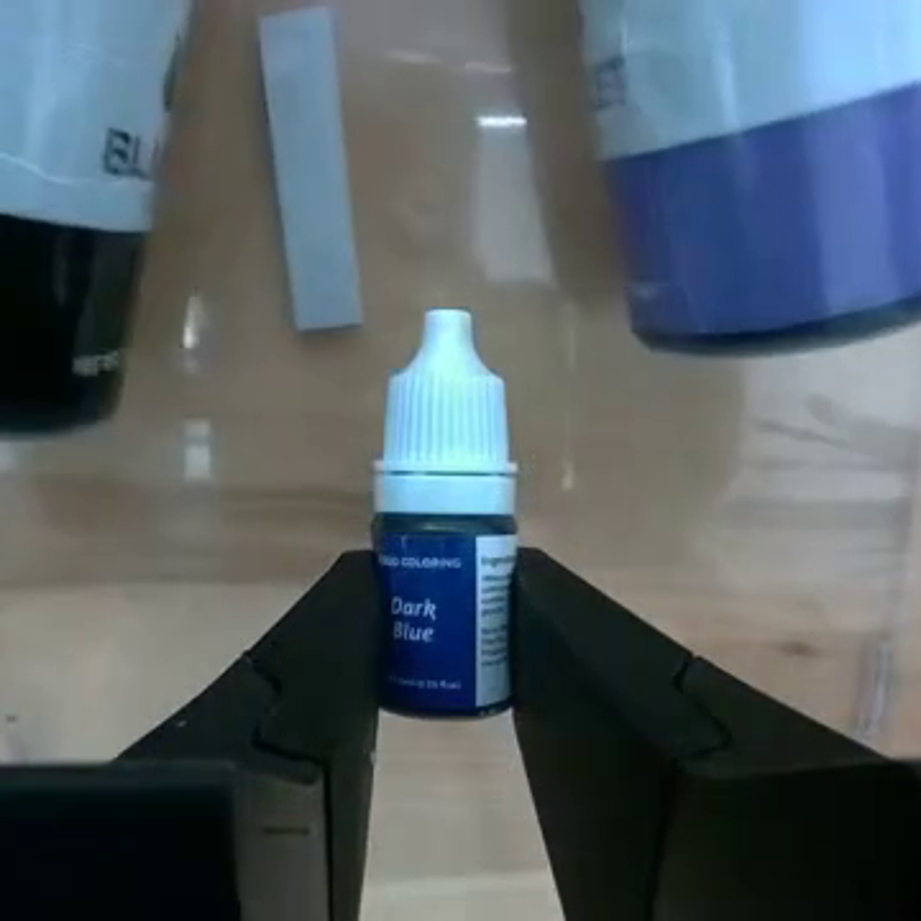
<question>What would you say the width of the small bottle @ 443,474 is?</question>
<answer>16 millimetres</answer>
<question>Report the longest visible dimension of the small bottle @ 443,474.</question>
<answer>48 millimetres</answer>
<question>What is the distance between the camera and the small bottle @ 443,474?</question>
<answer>96 millimetres</answer>
